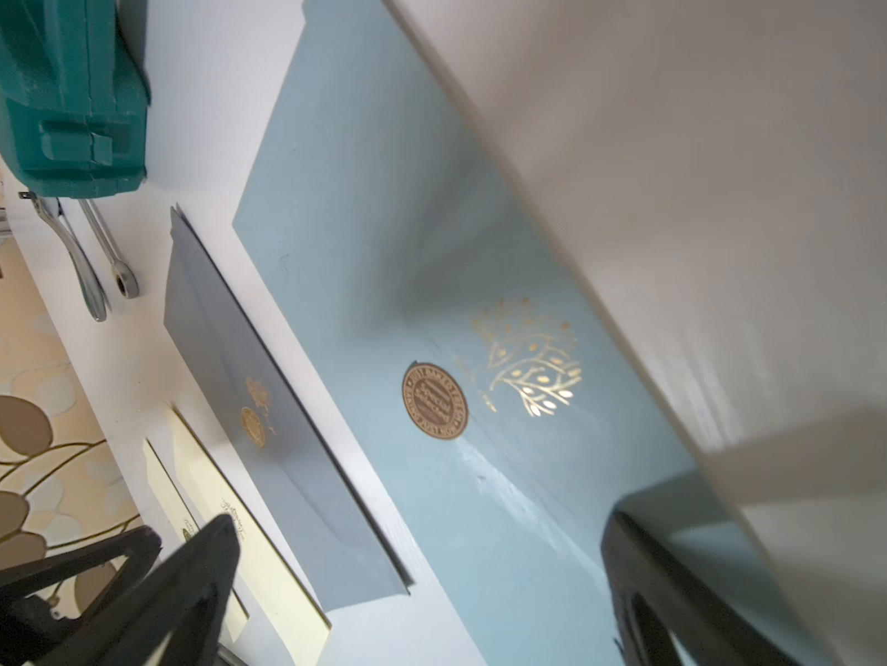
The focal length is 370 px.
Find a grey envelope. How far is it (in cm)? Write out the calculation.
Position in the image: (319, 516)
Edges: (171, 252), (366, 600)
Span in the image = √((366 − 171)² + (600 − 252)²) = 399 px
Physical span ≈ 22.5 cm
Distance from the camera = focal length × physical span / span in the image = 370 × 22.5 / 399 = 20.9 cm
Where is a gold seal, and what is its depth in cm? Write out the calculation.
Position in the image: (253, 424)
Edges: (244, 407), (262, 446)
Span in the image = √((262 − 244)² + (446 − 407)²) = 43 px
Physical span ≈ 2.5 cm
Distance from the camera = focal length × physical span / span in the image = 370 × 2.5 / 43 = 21.5 cm
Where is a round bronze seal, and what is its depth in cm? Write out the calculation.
Position in the image: (433, 398)
Edges: (417, 363), (451, 438)
Span in the image = √((451 − 417)² + (438 − 363)²) = 82 px
Physical span ≈ 2.7 cm
Distance from the camera = focal length × physical span / span in the image = 370 × 2.7 / 82 = 12.2 cm
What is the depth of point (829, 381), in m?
0.068
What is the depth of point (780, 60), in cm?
6.0
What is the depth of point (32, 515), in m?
0.606
